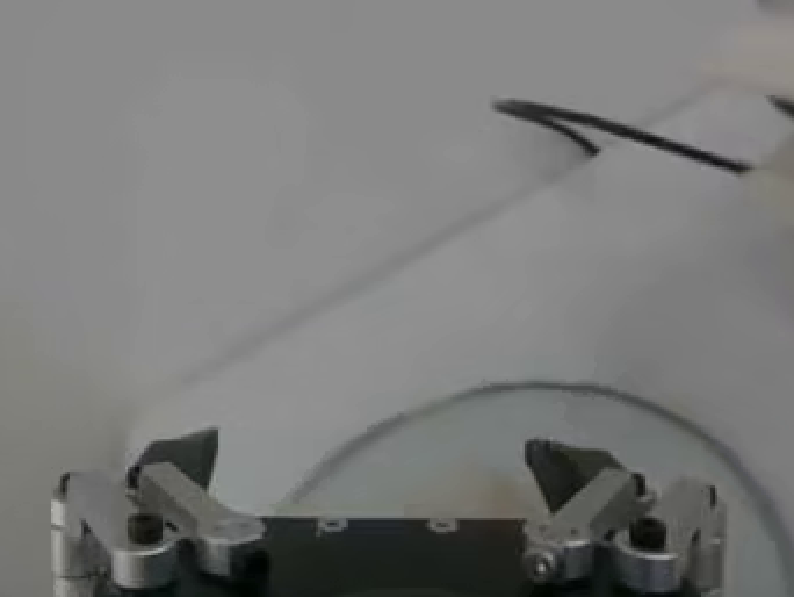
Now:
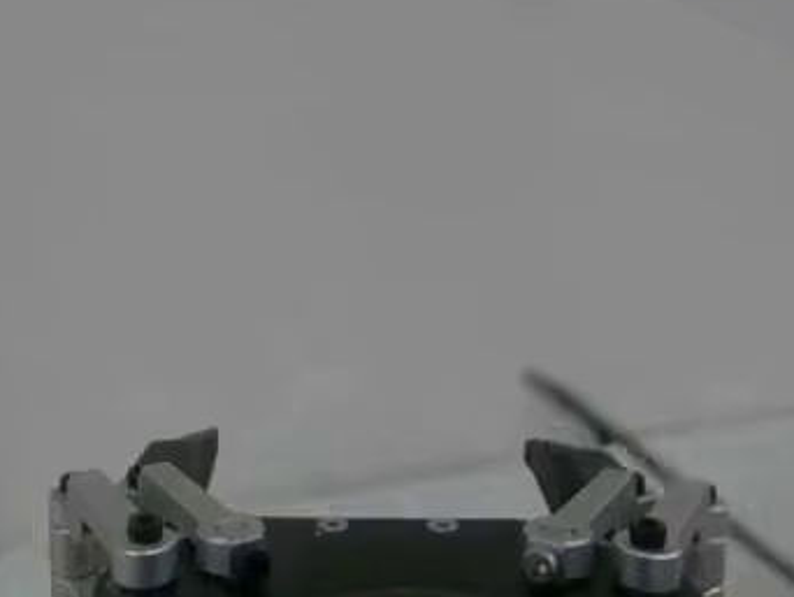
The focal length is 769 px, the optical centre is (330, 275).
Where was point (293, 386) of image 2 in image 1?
[295, 220]
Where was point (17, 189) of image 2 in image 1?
[13, 139]
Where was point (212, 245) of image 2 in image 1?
[184, 127]
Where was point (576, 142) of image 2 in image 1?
out of view
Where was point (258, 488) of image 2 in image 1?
[299, 314]
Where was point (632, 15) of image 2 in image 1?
out of view
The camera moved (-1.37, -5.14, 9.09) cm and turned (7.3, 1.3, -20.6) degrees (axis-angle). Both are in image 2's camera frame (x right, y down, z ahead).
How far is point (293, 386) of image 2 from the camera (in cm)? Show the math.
In image 1: (295, 220)
Lens distortion: small
Corrected for the turn = (295, 220) rotated by (-7.3, -1.3, 20.6) degrees = (282, 304)
Disparity in y = 304 - 386 = -82 px
Pixels from centre = 304 - 275 = 29 px
Depth = (focal length * move down - pixels from centre * move ahead) / disparity = (769 * (-5.14) - 29 * 9.09) / (-82) = (-3952.66 - 263.61) / (-82) = -4216.27 / (-82) = 51.4 cm
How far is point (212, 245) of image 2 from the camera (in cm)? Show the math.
In image 1: (184, 127)
Lens distortion: small
Corrected for the turn = (184, 127) rotated by (-7.3, -1.3, 20.6) degrees = (213, 180)
Disparity in y = 180 - 245 = -65 px
Pixels from centre = 180 - 275 = -95 px
Depth = (focal length * move down - pixels from centre * move ahead) / disparity = (769 * (-5.14) - (-95) * 9.09) / (-65) = (-3952.66 - (-863.55)) / (-65) = -3089.11 / (-65) = 47.5 cm
